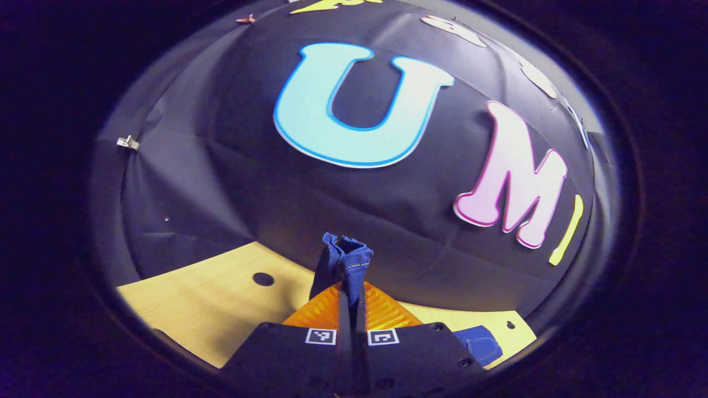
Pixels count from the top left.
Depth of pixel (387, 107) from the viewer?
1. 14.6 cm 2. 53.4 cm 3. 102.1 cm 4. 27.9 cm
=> 4
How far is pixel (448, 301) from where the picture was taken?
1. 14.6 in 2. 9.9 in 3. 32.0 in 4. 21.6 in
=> 1
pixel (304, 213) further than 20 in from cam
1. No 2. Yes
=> 1
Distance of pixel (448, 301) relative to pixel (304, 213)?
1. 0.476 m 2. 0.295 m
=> 1
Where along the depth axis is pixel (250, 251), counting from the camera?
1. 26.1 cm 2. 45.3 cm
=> 2
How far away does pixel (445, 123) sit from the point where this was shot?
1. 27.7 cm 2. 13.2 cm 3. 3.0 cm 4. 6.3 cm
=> 1
